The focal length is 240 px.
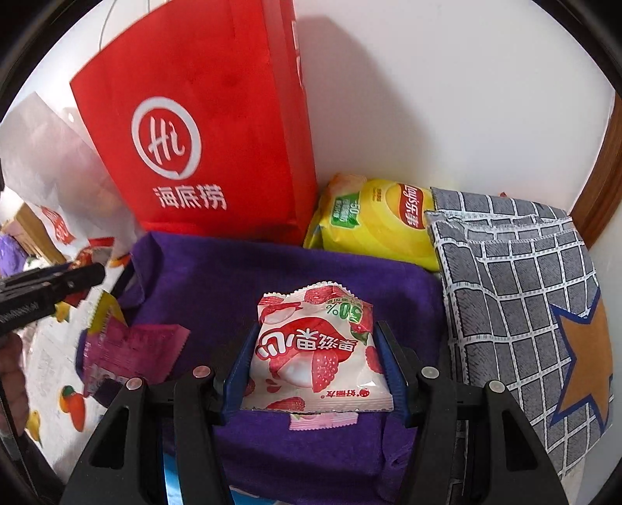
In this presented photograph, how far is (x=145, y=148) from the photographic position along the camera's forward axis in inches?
6.30

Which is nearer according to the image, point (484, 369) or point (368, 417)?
point (484, 369)

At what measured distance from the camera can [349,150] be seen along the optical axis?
0.854 ft

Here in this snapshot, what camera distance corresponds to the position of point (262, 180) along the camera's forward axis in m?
0.18

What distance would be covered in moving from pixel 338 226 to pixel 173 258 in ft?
0.66

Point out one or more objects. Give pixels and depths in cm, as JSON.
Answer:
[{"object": "magenta packet", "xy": [128, 350], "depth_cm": 14.0}, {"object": "strawberry snack packet", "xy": [317, 361], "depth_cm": 8.5}, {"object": "yellow chip bag", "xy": [381, 222], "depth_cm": 23.0}, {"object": "red paper bag", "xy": [202, 128], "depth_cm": 14.3}, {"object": "grey checked cloth pouch", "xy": [517, 295], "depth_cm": 17.8}]

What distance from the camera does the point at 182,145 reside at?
156mm

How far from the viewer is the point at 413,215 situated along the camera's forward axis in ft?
0.77

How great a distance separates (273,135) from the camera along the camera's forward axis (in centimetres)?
14.4

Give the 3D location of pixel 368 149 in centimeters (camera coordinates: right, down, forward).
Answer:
(6.2, -13.5, 25.5)

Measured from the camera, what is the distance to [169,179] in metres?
0.19

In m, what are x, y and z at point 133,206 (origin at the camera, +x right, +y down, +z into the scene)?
(-0.227, -0.072, 0.228)

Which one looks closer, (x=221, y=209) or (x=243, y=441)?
(x=243, y=441)

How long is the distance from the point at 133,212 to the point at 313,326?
1.063 ft

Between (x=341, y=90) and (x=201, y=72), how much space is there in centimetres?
15.1

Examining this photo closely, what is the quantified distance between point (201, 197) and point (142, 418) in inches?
7.85

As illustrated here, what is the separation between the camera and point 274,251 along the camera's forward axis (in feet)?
0.74

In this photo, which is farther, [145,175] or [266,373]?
[145,175]
